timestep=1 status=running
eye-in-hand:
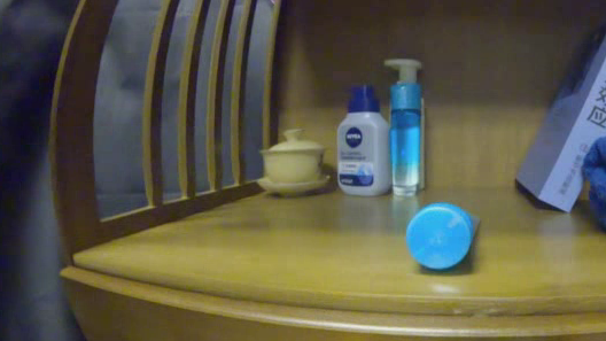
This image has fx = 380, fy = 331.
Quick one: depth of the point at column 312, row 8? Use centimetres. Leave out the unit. 53.4
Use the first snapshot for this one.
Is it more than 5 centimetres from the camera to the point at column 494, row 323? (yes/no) Yes
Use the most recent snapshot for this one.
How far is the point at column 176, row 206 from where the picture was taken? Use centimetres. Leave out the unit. 35.8
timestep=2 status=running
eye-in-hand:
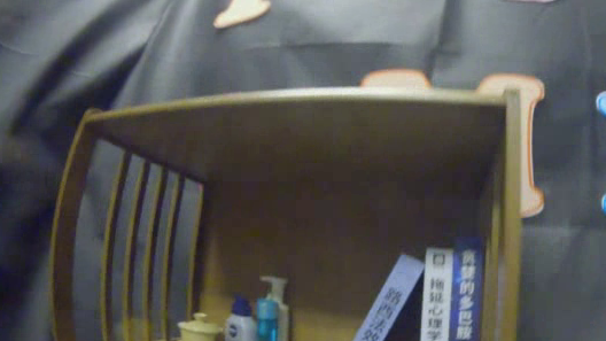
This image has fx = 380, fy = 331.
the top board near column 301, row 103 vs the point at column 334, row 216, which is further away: point at column 334, row 216
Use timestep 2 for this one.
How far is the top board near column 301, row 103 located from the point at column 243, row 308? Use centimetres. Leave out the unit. 40.1
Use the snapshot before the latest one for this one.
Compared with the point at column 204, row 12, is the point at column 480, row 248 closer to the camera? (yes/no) Yes
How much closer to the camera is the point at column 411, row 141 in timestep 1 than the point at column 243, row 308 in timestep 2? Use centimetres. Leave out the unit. 17.5
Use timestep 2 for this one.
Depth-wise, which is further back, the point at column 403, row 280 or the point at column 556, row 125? point at column 556, row 125
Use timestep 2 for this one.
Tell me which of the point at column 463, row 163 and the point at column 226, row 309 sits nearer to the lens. point at column 463, row 163
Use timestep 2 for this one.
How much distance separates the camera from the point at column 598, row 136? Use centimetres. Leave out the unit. 55.9
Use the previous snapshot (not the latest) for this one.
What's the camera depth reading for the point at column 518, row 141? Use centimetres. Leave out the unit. 42.7
